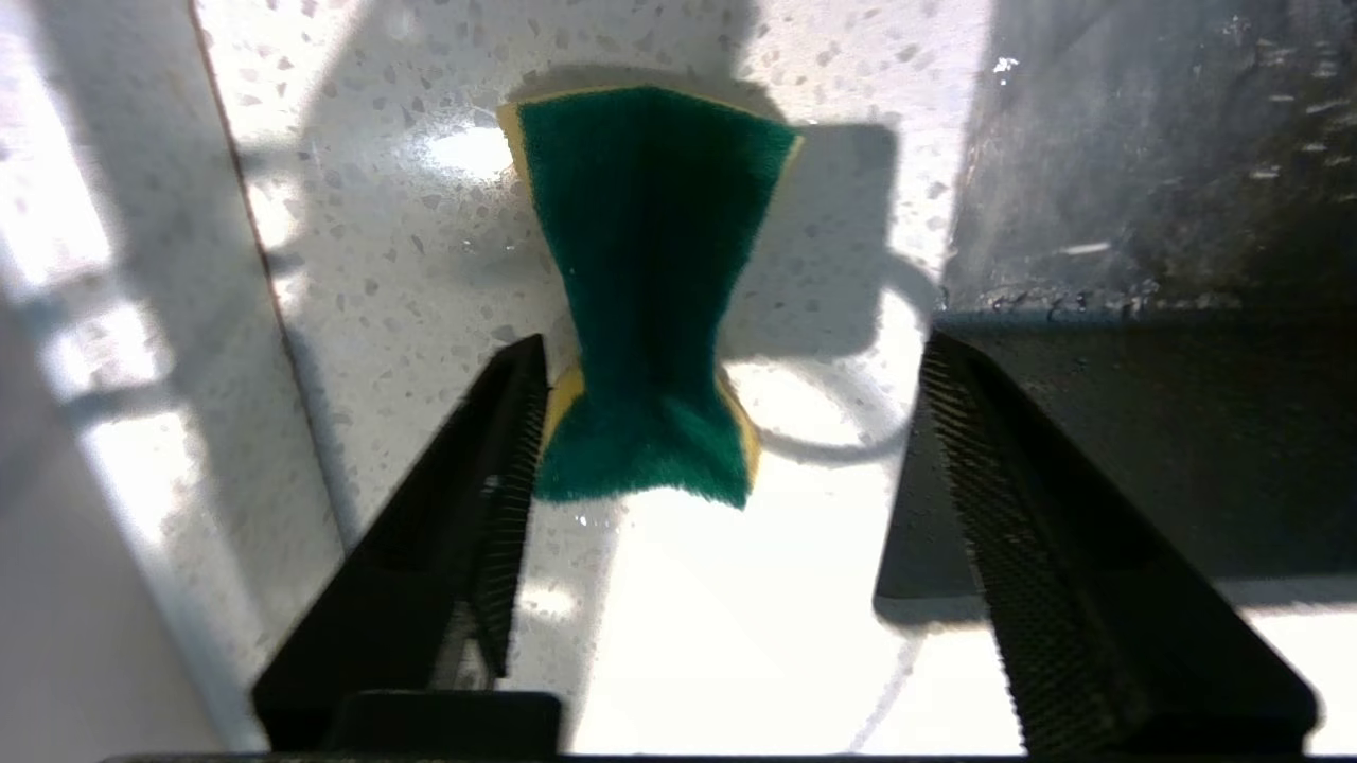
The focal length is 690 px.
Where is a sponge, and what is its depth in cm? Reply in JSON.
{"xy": [652, 165], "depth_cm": 13.6}
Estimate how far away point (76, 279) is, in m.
0.110
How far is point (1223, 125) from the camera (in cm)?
36.7
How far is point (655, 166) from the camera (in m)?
0.136
